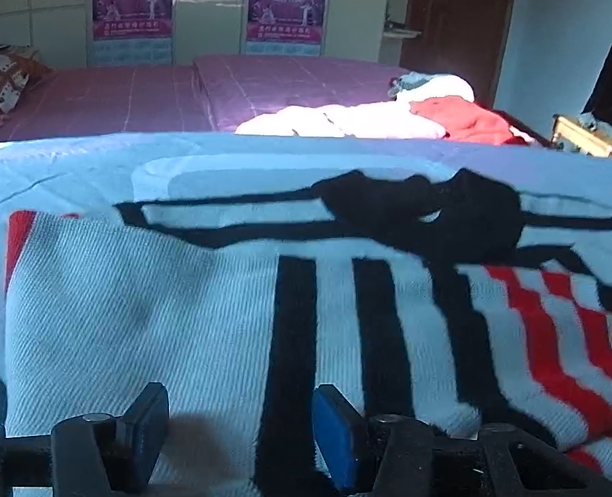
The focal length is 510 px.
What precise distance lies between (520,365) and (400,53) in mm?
3232

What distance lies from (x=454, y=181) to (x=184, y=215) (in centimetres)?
20.4

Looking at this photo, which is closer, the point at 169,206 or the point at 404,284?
the point at 404,284

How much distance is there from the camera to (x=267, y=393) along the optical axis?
176 mm

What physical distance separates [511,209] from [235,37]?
2311 millimetres

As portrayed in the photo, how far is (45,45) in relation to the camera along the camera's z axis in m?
2.078

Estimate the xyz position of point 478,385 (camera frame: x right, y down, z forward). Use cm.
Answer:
(6.5, 5.0, 17.8)

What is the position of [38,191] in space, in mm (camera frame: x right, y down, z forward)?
(-172, -39, 297)

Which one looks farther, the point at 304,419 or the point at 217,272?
the point at 217,272

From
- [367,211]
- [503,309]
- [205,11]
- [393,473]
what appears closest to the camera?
[393,473]

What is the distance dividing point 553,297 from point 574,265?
0.202 ft

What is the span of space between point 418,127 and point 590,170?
0.811 m

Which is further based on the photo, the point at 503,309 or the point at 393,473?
the point at 503,309

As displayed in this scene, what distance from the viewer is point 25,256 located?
0.678 feet

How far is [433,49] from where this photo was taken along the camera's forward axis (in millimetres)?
3190

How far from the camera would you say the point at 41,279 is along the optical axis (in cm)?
19.9

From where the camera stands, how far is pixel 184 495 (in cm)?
13.4

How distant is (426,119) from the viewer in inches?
52.52

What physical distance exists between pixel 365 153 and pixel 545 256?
17.5 centimetres

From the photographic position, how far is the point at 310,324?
0.689ft

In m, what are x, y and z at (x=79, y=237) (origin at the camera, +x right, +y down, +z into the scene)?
(-0.105, -0.006, 0.222)

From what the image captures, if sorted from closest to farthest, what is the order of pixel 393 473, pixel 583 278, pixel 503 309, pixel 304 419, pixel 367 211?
1. pixel 393 473
2. pixel 304 419
3. pixel 503 309
4. pixel 583 278
5. pixel 367 211

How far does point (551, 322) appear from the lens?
0.710ft
